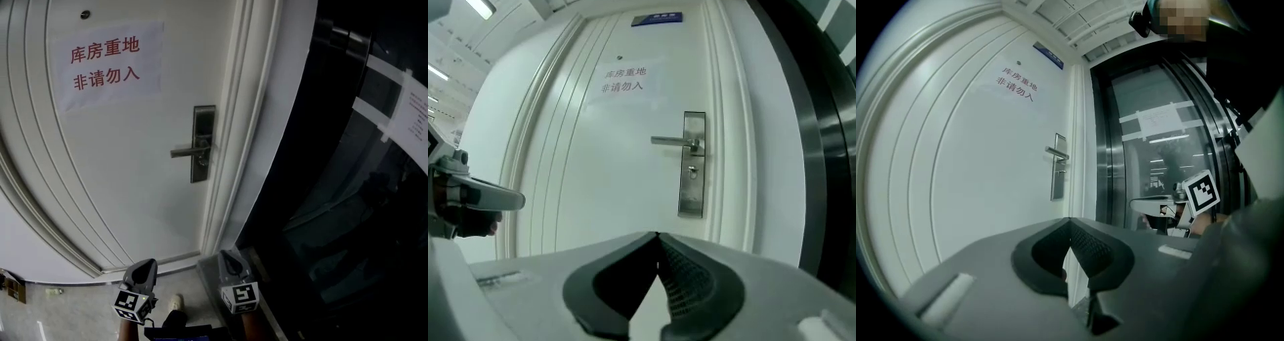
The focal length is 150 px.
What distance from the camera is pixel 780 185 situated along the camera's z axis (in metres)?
0.318

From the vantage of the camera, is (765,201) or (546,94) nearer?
(765,201)

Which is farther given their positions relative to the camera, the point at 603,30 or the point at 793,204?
the point at 603,30

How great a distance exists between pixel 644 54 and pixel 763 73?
1.667 ft

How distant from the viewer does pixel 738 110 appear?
1.190ft

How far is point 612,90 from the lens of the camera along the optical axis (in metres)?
0.554

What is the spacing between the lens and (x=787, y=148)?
1.059 ft

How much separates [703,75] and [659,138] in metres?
0.334

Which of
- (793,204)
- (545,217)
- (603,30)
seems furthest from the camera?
(603,30)

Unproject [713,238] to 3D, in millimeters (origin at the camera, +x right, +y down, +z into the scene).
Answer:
(186, 187, 351)

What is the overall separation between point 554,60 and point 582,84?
1.136 feet

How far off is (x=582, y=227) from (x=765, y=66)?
2.980 feet

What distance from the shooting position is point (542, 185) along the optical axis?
0.576 meters

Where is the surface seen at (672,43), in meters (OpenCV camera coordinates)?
(0.128, -0.580, 0.523)

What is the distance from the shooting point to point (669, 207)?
0.427 m

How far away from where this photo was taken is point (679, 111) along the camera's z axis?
463 millimetres

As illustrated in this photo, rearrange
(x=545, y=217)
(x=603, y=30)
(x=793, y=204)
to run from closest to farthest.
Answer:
(x=793, y=204) < (x=545, y=217) < (x=603, y=30)

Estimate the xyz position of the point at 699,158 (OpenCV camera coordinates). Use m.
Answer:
(0.168, -0.035, 0.413)

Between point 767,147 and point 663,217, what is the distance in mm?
374

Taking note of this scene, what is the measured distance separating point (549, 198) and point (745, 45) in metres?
1.031

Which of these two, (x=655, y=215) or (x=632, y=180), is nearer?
(x=655, y=215)

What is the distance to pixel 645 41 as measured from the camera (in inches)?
22.22

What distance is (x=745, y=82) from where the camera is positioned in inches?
14.25
